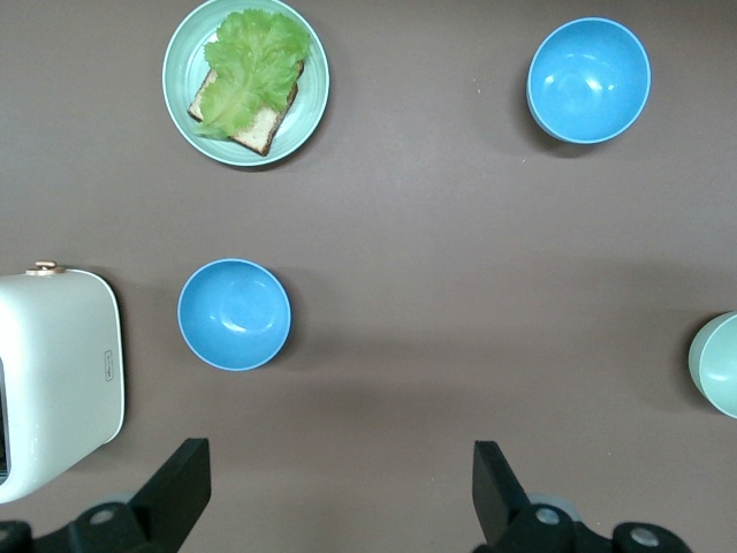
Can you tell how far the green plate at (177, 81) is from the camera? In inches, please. About 21.2 inches.
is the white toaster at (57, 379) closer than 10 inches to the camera no
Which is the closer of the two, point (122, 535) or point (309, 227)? Point (122, 535) is in front.
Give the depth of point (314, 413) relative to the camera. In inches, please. 23.3 inches, roughly.
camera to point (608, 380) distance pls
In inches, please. Roughly 22.7 inches from the viewpoint.
